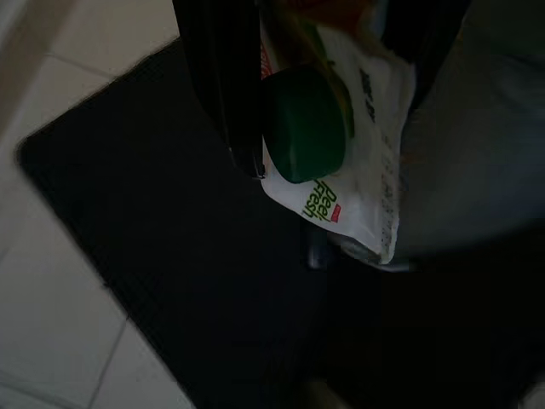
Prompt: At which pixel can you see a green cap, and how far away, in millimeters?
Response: (308, 135), 76 millimeters

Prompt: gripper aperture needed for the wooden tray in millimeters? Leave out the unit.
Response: No wooden tray visible

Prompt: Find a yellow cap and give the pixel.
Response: No yellow cap in view

